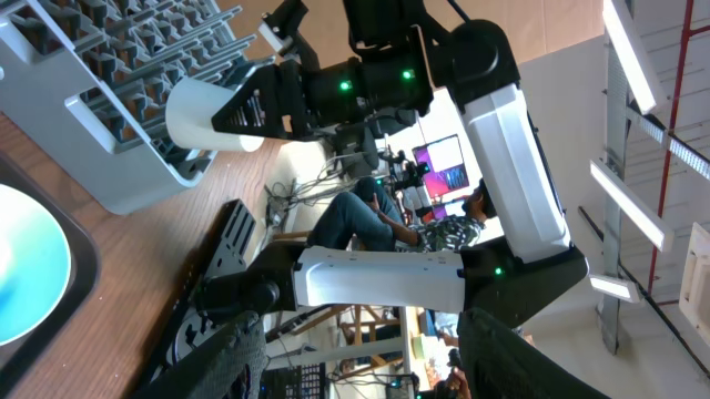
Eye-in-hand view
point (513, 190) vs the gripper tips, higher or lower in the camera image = higher
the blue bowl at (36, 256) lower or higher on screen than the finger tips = higher
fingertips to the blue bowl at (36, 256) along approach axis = 174 millimetres
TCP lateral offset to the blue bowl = left 268 millimetres
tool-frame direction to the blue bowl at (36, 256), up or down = down
